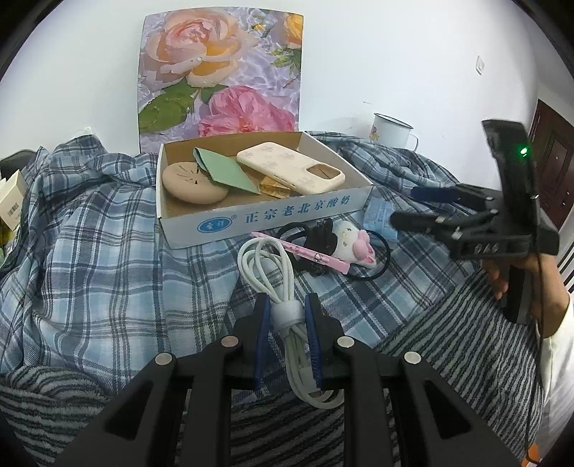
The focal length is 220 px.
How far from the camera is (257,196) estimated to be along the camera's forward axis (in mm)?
258

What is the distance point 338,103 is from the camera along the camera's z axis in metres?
0.455

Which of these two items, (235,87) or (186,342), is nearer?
(186,342)

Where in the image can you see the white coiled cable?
(266, 266)

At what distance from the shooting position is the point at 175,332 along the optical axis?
12.2 centimetres

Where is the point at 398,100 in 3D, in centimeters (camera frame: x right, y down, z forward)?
(33.9, -42.9, 50.2)

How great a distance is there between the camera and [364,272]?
199mm

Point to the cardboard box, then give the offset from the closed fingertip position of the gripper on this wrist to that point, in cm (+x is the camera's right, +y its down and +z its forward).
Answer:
[273, 216], offset (-1.3, -6.0, 7.8)

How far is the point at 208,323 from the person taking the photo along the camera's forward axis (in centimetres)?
13.2

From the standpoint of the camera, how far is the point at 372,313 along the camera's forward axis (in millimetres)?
166

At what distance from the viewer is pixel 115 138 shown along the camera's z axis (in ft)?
0.974

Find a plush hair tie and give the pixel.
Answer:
(350, 239)

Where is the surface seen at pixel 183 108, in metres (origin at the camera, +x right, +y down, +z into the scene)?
(-0.172, -0.223, 0.287)

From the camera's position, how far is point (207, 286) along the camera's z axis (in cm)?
15.8

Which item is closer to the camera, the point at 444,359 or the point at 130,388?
the point at 130,388

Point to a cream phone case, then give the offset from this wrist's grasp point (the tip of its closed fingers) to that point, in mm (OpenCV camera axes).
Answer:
[291, 171], offset (5, -121, 126)

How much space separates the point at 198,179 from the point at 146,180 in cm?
9.7

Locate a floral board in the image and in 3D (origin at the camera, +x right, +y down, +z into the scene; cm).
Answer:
(219, 72), at (-11.3, -28.6, 27.6)

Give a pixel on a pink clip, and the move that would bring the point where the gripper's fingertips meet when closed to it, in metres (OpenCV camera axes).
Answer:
(301,253), offset (0.012, -0.026, 0.046)

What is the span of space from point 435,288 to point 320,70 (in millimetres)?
479

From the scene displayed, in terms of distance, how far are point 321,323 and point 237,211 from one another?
0.125 m

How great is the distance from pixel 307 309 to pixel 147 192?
0.255 meters

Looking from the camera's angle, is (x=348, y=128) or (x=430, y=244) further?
(x=348, y=128)
